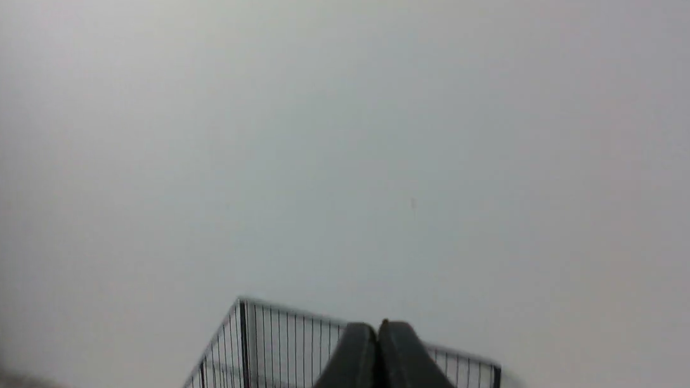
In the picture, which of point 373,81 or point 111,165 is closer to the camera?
point 373,81

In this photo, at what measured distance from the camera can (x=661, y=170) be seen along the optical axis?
0.50 m

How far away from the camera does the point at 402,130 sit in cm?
58.6

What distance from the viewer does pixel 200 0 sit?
0.64 metres

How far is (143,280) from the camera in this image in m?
0.82

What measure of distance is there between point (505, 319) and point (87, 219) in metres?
0.58

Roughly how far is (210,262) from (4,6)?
41.5cm

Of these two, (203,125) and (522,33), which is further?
(203,125)

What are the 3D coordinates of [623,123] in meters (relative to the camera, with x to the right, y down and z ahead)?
(0.242, -0.062, 0.500)

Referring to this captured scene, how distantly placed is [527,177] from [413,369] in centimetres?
48.8

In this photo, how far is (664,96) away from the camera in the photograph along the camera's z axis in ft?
1.57

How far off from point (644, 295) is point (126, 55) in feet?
2.04

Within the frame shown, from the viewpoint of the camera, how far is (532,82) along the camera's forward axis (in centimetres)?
51.9

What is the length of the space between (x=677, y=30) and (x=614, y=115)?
81 mm

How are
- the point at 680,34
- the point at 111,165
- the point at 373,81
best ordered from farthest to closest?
the point at 111,165, the point at 373,81, the point at 680,34

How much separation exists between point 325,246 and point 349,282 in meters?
0.05

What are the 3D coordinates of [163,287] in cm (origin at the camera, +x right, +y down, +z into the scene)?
(-25.3, 13.1, 80.6)

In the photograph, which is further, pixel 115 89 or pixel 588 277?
pixel 115 89

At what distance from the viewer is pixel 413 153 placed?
0.59 metres

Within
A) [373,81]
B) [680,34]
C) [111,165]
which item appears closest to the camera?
[680,34]

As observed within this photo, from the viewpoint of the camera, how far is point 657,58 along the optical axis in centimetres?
47.3

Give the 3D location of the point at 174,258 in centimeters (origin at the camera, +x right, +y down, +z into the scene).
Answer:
(-22.9, 8.8, 77.8)

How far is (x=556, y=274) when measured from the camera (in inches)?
22.29
